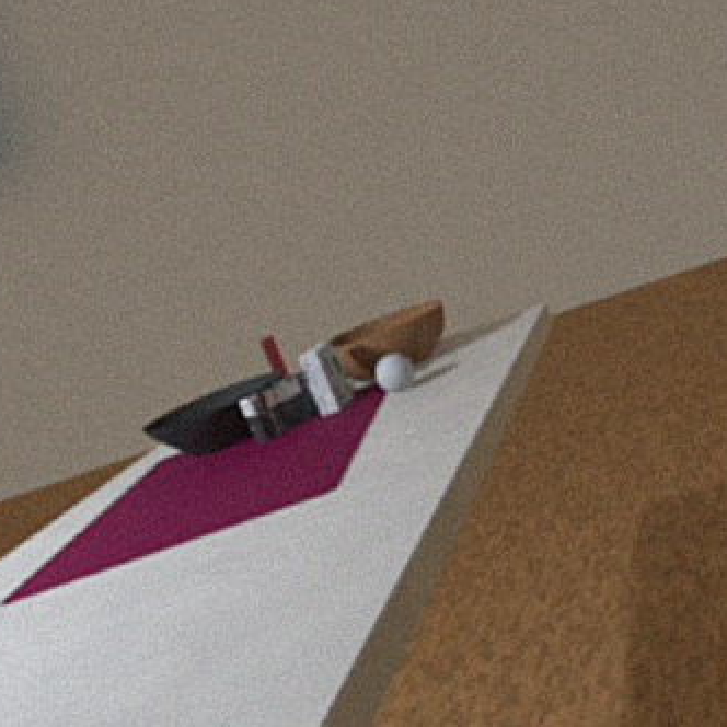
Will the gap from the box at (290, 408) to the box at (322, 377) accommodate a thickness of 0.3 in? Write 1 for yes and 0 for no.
1
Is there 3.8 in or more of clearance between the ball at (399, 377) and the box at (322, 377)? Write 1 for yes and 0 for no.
0
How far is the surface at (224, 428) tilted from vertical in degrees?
40
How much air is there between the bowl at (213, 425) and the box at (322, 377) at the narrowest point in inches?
2.0
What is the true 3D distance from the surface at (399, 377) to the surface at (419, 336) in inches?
4.6
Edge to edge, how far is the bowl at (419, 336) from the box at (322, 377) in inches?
1.1
